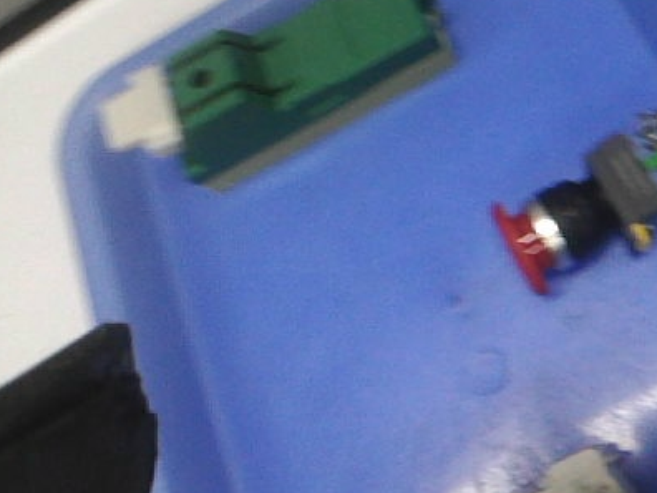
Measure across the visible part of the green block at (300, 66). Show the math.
Actual size: about 4.6 cm
Endpoints: (278, 25), (334, 128)
Size in the image = sqrt((334 - 278)^2 + (128 - 25)^2) = 117 px
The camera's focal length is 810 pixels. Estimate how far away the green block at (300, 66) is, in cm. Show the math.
Depth = focal length * actual size / size in the image = 810 * 4.6 / 117 = 31.8 cm
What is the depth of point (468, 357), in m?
0.300
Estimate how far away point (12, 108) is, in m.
0.407
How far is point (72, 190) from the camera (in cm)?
34.3
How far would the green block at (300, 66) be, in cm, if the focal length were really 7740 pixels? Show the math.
Depth = focal length * actual size / size in the image = 7740 * 4.6 / 117 = 304.3 cm
